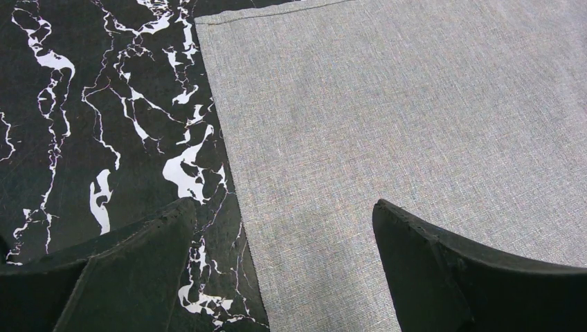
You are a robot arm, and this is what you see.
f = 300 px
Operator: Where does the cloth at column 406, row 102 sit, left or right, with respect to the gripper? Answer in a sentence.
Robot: It's right for the cloth.
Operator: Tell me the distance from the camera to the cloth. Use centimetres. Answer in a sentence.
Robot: Its depth is about 24.0 centimetres.
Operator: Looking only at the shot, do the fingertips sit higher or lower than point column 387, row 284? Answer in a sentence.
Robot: In the shot, the fingertips appear higher than point column 387, row 284.
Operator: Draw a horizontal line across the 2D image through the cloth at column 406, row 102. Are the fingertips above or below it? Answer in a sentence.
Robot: In the 2D image, the fingertips are below the cloth at column 406, row 102.
